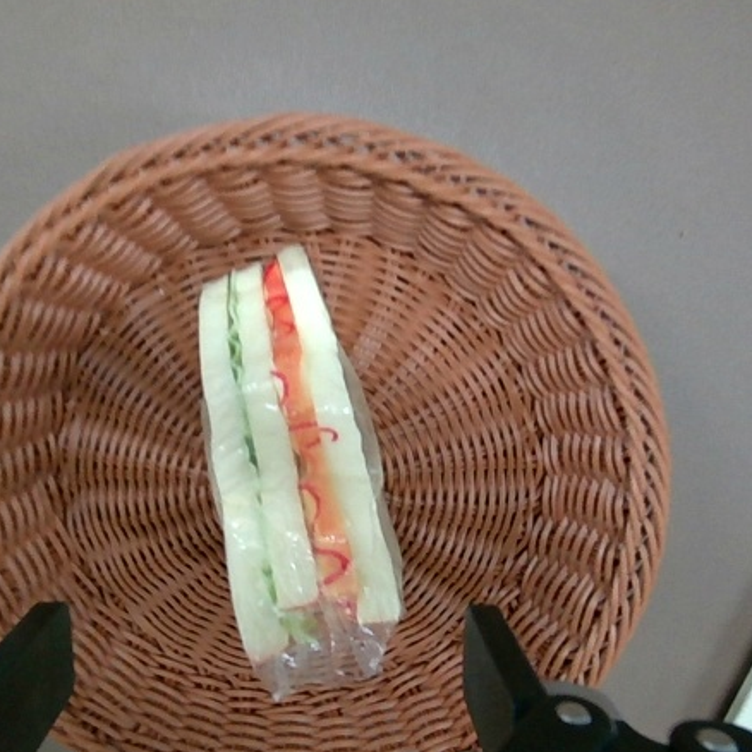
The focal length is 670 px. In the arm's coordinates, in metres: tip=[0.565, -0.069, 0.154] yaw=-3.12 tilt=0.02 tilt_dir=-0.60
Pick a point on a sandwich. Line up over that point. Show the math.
Sandwich: at (289, 452)
Going straight down, the gripper lands at: (283, 553)
Offset right in the image ≈ 0.001 m
Offset up in the image ≈ 0.028 m
Image right, in the arm's axes = (cos(yaw), sin(yaw)) = (cos(-3.12), sin(-3.12)) = (-1.000, -0.022)
Image up, in the arm's axes = (-sin(yaw), cos(yaw)) = (0.022, -1.000)
Move = offset right * image right + offset up * image up = 0.001 * (-1.000, -0.022) + 0.028 * (0.022, -1.000) = (0.000, -0.028) m
New position = tip + move = (0.565, -0.069) + (0.000, -0.028) = (0.565, -0.097) m
Distance to move = sqrt(0.000^2 + (-0.028)^2) = 0.028 m
Already lined up (within 0.02 m)? 0.028 >= 0.02, so no
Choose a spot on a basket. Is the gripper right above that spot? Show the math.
Basket: at (507, 394)
Going straight down, the gripper lands at: (283, 553)
Offset right in the image ≈ 0.092 m
Offset up in the image ≈ 0.034 m
Image right, in the arm's axes = (cos(yaw), sin(yaw)) = (cos(-3.12), sin(-3.12)) = (-1.000, -0.022)
Image up, in the arm's axes = (-sin(yaw), cos(yaw)) = (0.022, -1.000)
Move = offset right * image right + offset up * image up = 0.092 * (-1.000, -0.022) + 0.034 * (0.022, -1.000) = (-0.091, -0.036) m
New position = tip + move = (0.565, -0.069) + (-0.091, -0.036) = (0.474, -0.105) m
Distance to move = sqrt((-0.091)^2 + (-0.036)^2) = 0.098 m
Lined up (within 0.02 m)? 0.098 >= 0.02, so no
